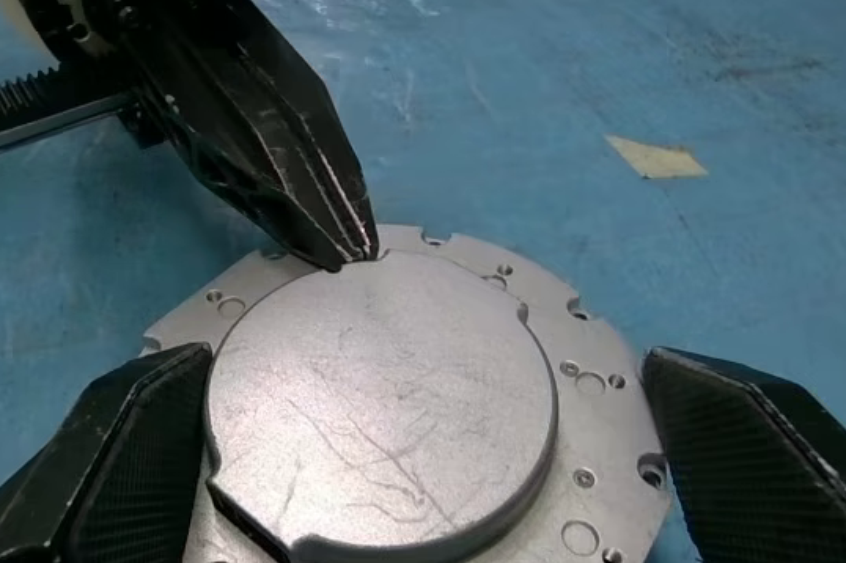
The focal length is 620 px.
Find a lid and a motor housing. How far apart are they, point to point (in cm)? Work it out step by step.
Lid: pixel (381, 404), depth ≈ 9.1 cm
Motor housing: pixel (593, 491), depth ≈ 8.7 cm
Gap in the image plane ≈ 3.2 cm
Depth gap = 9.1 - 8.7 = 0.4 cm
Distance = √(gap in the image plane² + depth gap²) = √(3.2² + 0.4²) = 3.2 cm
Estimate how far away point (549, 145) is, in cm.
22.4
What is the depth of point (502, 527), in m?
0.081
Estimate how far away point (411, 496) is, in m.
0.080
